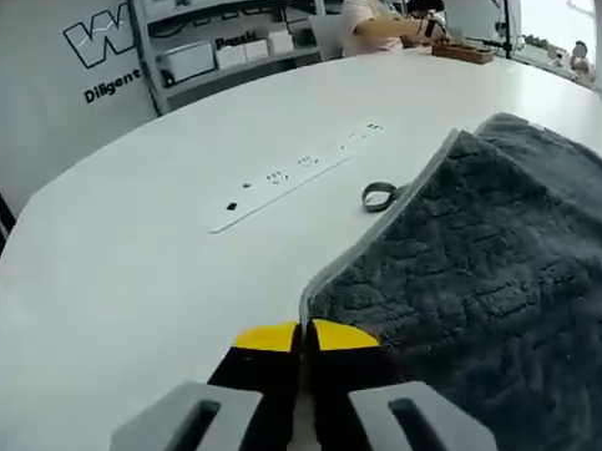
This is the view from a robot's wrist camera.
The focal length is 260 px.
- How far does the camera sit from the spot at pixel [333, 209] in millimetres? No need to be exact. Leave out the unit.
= 222
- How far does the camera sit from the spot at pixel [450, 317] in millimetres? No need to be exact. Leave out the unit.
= 124
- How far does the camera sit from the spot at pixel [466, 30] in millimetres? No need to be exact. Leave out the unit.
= 3286
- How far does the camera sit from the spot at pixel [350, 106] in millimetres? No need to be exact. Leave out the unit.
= 417
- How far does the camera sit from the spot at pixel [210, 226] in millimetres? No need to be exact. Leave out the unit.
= 232
